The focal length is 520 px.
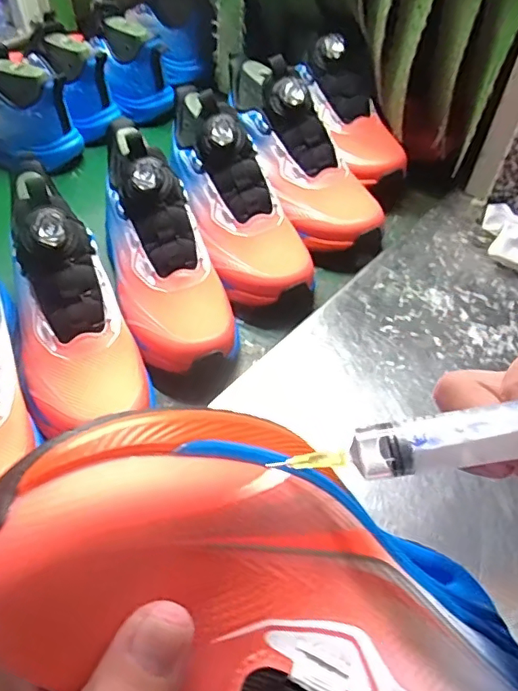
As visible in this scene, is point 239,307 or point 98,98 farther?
point 98,98

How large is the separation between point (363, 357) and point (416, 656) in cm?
28.8

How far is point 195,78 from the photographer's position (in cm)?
81.2

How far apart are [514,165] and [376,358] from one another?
0.243 m

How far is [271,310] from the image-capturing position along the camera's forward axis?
0.509 metres

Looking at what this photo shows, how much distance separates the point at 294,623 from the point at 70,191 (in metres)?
0.635

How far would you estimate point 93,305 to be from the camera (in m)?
0.408

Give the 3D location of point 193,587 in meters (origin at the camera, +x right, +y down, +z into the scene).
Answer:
(-0.020, 0.067, 0.150)

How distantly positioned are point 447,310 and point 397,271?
0.200 ft

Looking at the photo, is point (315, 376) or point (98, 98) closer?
point (315, 376)

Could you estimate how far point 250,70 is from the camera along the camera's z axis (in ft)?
1.933

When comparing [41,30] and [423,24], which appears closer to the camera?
[423,24]

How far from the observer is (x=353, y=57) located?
60.9cm

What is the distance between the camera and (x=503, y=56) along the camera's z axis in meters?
0.516

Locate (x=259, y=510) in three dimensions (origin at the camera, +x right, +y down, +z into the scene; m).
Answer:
(-0.002, 0.049, 0.163)

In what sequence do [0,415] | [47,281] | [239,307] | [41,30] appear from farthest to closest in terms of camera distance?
[41,30]
[239,307]
[47,281]
[0,415]

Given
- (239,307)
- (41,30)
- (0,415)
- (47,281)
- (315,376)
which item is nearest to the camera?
(0,415)

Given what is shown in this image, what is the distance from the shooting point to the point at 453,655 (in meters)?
0.193

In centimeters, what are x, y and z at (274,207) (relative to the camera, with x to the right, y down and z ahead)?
(1.1, -14.2, 51.8)

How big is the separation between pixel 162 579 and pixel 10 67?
0.659m

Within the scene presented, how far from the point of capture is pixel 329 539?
0.177 metres

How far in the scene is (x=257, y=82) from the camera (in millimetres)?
573
